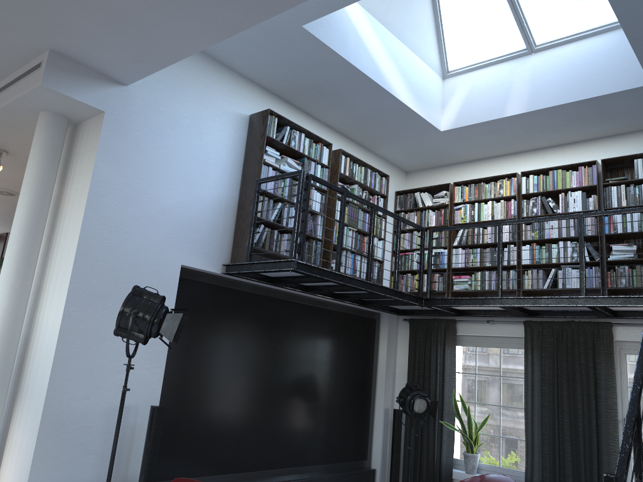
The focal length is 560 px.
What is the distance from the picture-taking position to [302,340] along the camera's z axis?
20.8ft

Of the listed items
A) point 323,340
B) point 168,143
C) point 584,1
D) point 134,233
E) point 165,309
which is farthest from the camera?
point 323,340

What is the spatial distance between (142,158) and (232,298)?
167cm

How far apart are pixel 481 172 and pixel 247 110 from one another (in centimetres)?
335

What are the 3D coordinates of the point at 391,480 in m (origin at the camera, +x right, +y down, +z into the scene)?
(0.86, 3.23, 6.87)

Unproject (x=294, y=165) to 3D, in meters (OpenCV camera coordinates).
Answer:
(-0.29, -0.57, 5.92)

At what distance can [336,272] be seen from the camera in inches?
206

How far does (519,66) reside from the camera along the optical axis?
20.6 feet

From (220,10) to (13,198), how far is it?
5576 mm

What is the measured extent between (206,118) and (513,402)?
15.5 feet

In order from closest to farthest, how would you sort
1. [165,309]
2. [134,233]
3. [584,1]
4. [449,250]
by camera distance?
[165,309] → [134,233] → [584,1] → [449,250]

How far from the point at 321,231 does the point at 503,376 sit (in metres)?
2.85

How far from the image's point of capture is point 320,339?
6561 mm

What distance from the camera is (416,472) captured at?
6.85 meters

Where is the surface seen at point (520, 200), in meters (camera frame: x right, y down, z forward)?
(2.38, -0.22, 6.65)

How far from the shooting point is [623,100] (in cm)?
564

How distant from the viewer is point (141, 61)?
438 cm

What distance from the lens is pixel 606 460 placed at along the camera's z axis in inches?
218

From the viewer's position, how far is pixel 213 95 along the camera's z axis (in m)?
5.53

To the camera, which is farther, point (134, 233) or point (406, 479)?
point (406, 479)

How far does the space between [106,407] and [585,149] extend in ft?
19.0

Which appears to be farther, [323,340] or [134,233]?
[323,340]

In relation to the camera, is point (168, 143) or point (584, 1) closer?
point (168, 143)
